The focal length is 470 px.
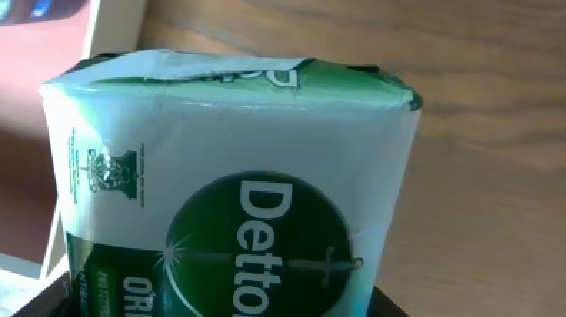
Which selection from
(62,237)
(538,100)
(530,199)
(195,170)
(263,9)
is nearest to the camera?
(195,170)

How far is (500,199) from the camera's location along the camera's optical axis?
0.330 metres

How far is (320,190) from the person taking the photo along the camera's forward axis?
6.6cm

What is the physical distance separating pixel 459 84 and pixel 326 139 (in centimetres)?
26.6

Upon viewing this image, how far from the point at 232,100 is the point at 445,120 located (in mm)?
273

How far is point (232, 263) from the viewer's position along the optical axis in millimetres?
69

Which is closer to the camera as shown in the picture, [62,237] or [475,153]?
[62,237]

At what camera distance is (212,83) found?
6.3 cm

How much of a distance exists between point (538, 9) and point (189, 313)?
0.972 feet

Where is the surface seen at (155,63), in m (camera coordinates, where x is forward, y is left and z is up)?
(0.070, 0.020, 0.015)

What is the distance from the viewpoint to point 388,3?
0.942 feet

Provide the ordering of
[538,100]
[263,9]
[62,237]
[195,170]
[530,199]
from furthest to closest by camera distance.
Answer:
[530,199] > [538,100] > [263,9] > [62,237] > [195,170]

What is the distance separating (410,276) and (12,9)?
0.302 meters

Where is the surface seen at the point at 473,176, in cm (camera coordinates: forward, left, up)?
(32.4, -12.2, -1.1)

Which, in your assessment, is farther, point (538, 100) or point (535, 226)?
point (535, 226)

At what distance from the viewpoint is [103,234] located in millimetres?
67

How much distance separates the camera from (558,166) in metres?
0.324

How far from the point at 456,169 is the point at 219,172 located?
0.935 ft

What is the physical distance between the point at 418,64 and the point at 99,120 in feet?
0.876

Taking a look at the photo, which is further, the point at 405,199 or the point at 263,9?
the point at 405,199

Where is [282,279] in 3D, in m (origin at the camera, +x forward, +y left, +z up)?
(0.071, 0.000, -0.018)

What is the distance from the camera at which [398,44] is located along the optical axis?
0.295 metres

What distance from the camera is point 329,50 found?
0.964ft
